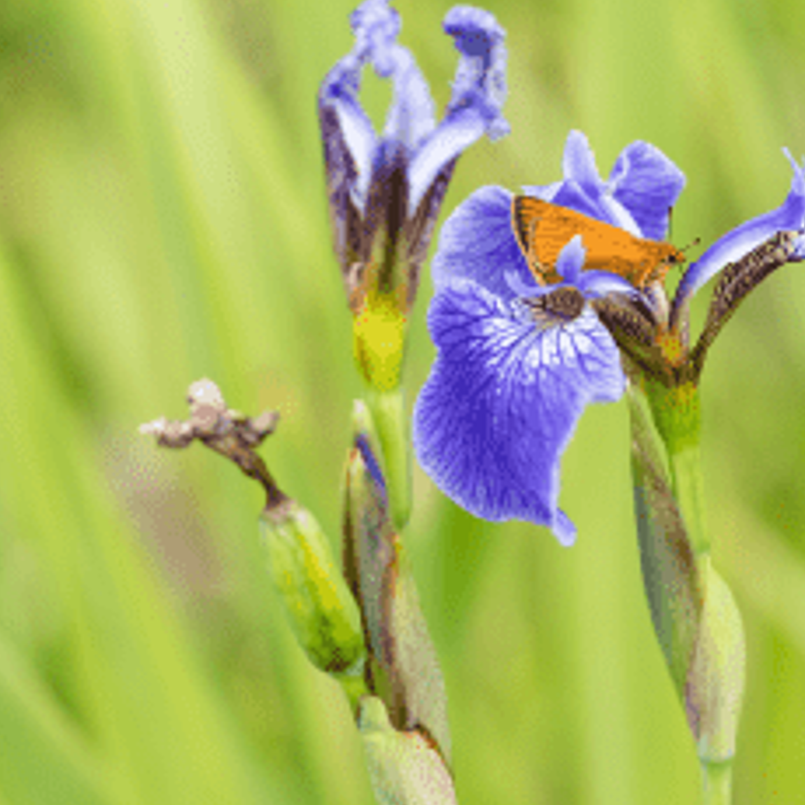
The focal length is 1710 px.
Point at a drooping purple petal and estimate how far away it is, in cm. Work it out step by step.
Location: (509, 400)
Edge pixels: (498, 519), (516, 302)
Size in pixels = √((516 − 498)² + (519 − 302)²) = 218 px
True size ≈ 2.2 cm
Depth = focal length × true size ÷ size in pixels = 1710 × 2.2 ÷ 218 = 17.3 cm
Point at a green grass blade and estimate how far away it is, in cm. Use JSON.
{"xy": [1, 712], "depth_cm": 22.7}
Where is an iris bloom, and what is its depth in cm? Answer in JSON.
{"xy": [642, 330], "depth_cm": 18.7}
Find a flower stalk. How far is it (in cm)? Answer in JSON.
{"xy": [691, 610], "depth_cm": 19.0}
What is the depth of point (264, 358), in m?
0.303
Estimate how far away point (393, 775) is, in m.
0.182
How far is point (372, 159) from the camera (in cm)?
20.0
